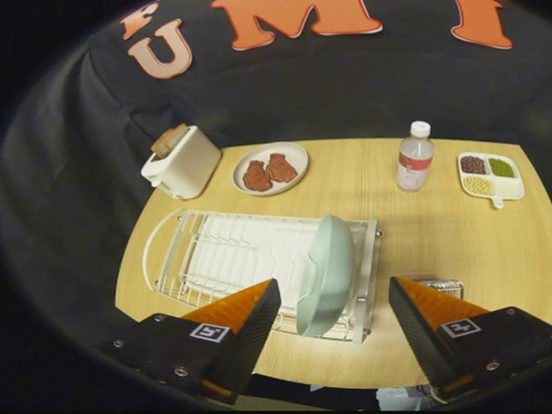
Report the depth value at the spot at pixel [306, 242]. 447 mm.
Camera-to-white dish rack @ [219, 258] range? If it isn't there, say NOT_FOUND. 505 mm.
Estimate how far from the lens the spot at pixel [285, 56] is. 435 mm.
